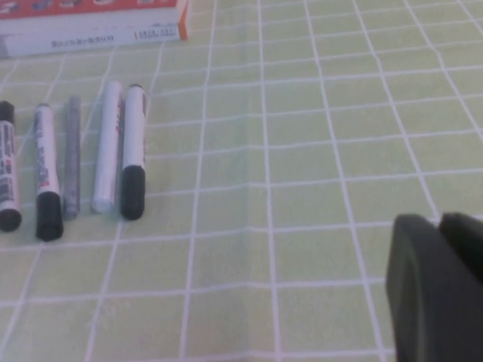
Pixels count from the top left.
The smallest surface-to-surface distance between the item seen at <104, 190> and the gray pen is 0.010 m.
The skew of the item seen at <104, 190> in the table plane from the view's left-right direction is 83 degrees.
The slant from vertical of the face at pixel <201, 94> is 90 degrees.
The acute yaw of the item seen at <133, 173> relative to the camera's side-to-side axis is 82 degrees.
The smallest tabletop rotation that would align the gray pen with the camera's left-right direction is 77 degrees.
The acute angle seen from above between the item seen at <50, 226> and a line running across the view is 74 degrees.
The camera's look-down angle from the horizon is 42 degrees.
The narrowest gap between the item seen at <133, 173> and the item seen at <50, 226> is 0.036 m.
